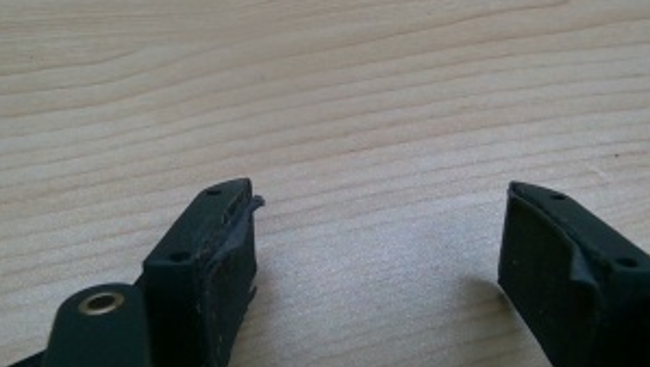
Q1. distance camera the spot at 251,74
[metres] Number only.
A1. 0.147

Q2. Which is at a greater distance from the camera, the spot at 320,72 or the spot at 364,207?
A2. spot at 320,72

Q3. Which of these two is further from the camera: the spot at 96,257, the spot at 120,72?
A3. spot at 120,72

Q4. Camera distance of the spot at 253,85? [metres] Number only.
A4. 0.144

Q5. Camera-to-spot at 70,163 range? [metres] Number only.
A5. 0.125

